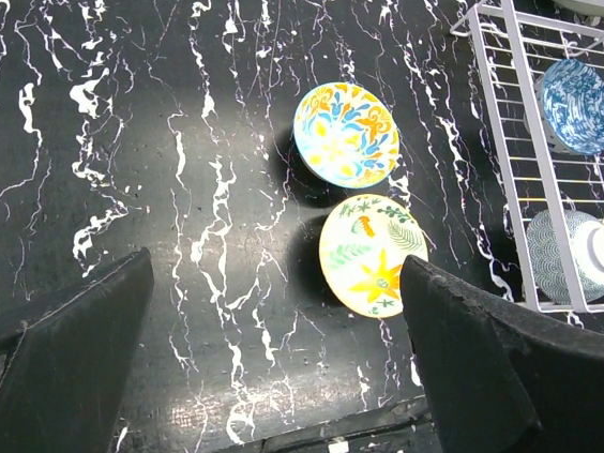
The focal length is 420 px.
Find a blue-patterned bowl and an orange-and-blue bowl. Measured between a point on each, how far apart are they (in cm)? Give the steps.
Blue-patterned bowl: at (576, 102), depth ≈ 51.6 cm
Orange-and-blue bowl: at (345, 129), depth ≈ 49.2 cm
Gap in the image plane ≈ 29.5 cm
Depth gap = 51.6 - 49.2 = 2.4 cm
Distance = √(gap in the image plane² + depth gap²) = √(29.5² + 2.4²) = 29.6 cm
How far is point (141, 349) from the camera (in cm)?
38.3
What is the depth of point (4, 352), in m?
0.07
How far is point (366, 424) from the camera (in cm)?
43.2
